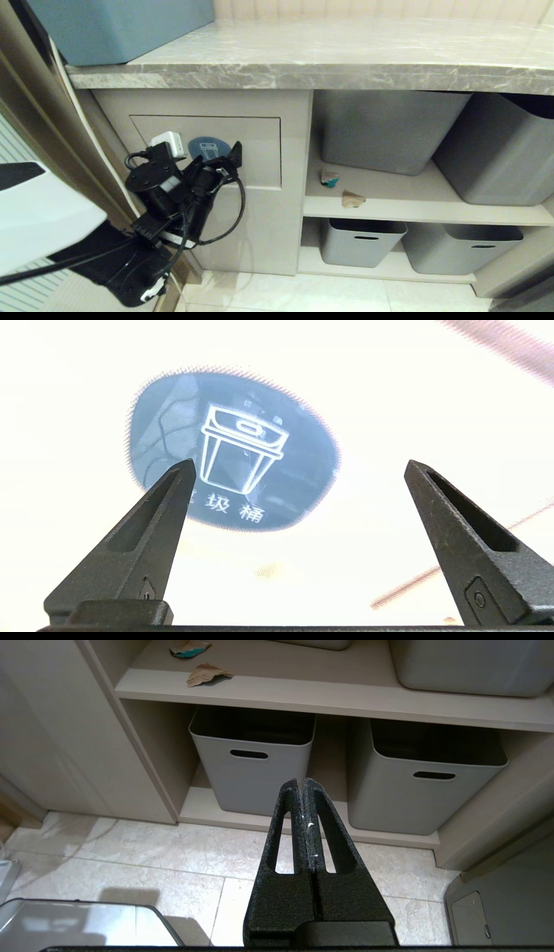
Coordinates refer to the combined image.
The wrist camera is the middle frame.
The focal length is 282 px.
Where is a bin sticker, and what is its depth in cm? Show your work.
Location: (233, 450)
Edge pixels: (129, 418), (331, 485)
Size in the image = √((331 − 129)² + (485 − 418)²) = 213 px
Real size ≈ 9.8 cm
Distance from the camera = focal length × real size ÷ size in the image = 282 × 9.8 ÷ 213 = 13.0 cm
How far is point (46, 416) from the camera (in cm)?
11.3
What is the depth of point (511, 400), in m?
0.109
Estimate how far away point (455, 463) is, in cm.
13.1
